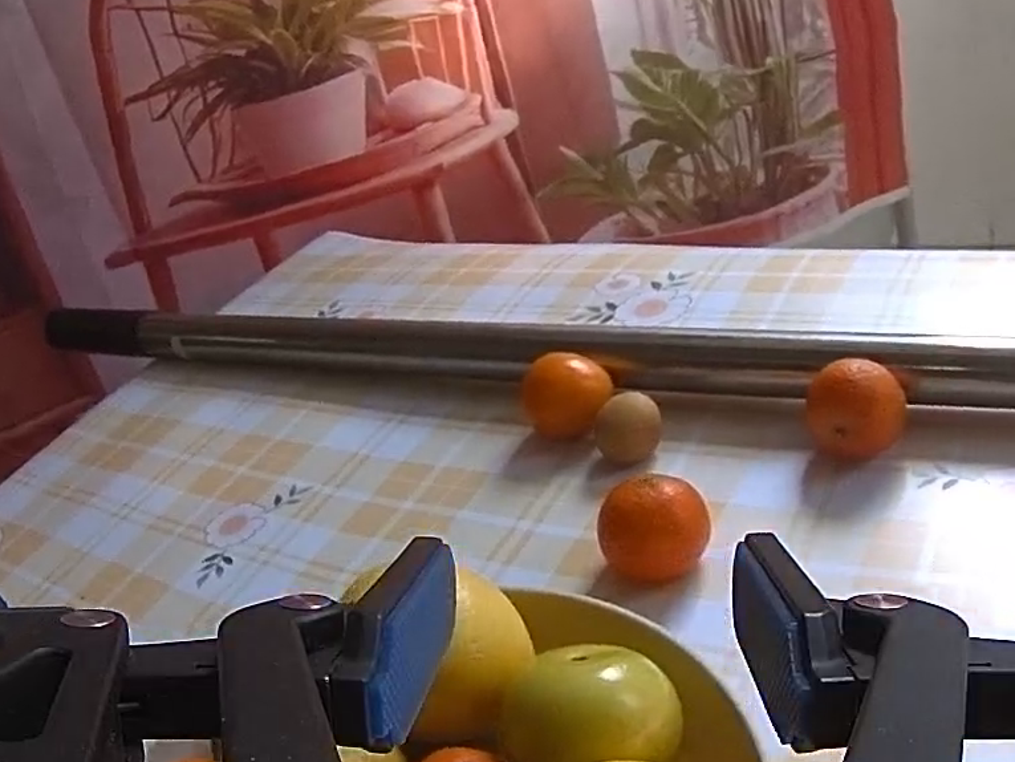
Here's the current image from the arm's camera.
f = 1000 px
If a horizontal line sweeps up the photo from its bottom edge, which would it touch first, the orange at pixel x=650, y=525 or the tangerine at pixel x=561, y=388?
the orange
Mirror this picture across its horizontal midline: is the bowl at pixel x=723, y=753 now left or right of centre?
right
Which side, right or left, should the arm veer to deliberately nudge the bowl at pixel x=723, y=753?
right
